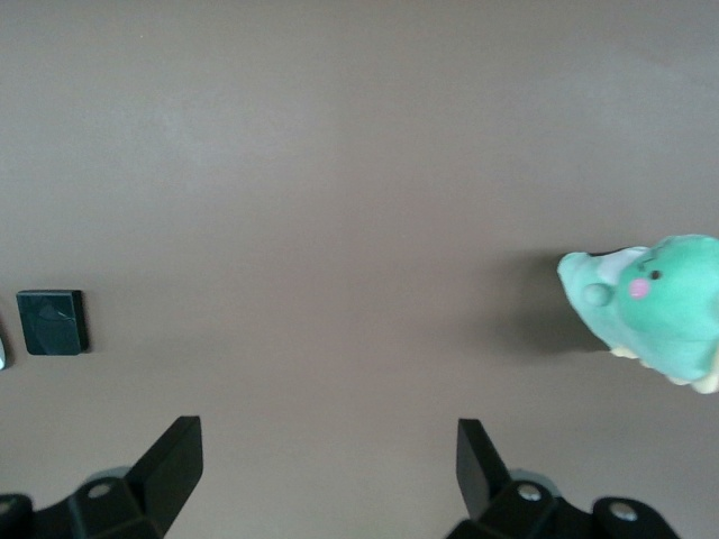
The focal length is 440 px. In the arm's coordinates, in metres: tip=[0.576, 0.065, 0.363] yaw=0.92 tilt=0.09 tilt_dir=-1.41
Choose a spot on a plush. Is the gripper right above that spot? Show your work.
Plush: pixel (647, 300)
Spot straight below the gripper: (369, 265)
Error right in the image ≈ 0.237 m
Error up in the image ≈ -0.003 m
Image right, in the arm's axes = (cos(yaw), sin(yaw)) = (cos(0.92), sin(0.92)) = (0.606, 0.796)
Image up, in the arm's axes = (-sin(yaw), cos(yaw)) = (-0.796, 0.606)
Move = error right * image right + error up * image up = 0.237 * (0.606, 0.796) + (-0.003) * (-0.796, 0.606) = (0.146, 0.187) m
Goal = tip + move = (0.576, 0.065) + (0.146, 0.187) = (0.722, 0.252) m
Distance to move = sqrt(0.146^2 + 0.187^2) = 0.237 m
Lined up (within 0.02 m)? 0.237 >= 0.02, so no
